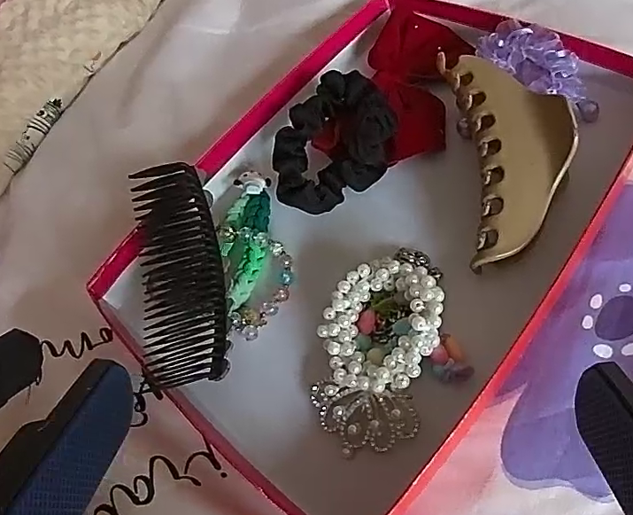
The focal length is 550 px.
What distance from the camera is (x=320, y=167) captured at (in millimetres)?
314

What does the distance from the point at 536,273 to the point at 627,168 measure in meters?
0.067

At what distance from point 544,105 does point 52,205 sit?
35.7 centimetres

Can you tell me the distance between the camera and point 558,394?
0.211 meters

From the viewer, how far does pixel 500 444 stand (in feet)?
0.684

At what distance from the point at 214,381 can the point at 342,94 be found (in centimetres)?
17.1

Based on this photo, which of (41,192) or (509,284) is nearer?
(509,284)

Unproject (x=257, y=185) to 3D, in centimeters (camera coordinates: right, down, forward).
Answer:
(-3.4, -4.1, 31.1)

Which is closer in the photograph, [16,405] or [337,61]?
[16,405]

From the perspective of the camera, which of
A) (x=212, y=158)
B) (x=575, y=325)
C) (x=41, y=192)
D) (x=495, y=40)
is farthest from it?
(x=41, y=192)

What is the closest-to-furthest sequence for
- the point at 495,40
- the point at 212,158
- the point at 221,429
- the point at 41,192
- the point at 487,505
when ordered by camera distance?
the point at 487,505 < the point at 221,429 < the point at 495,40 < the point at 212,158 < the point at 41,192

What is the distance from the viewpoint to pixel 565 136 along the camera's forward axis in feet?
0.759

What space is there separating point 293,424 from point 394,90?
0.648 feet

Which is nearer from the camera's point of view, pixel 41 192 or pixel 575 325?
pixel 575 325

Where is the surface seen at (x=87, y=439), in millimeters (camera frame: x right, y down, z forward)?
(-42, 34, 91)

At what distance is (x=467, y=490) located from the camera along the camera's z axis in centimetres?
20.3

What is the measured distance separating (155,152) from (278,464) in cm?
24.4

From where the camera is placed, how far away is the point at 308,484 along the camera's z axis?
0.737 feet

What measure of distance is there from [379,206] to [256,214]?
6.9 cm

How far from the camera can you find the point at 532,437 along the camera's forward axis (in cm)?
20.5

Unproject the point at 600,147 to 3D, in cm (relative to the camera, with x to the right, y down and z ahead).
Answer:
(15.3, -5.7, 26.2)

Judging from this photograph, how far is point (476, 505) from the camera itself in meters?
0.199

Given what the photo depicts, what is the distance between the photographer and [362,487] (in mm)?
216
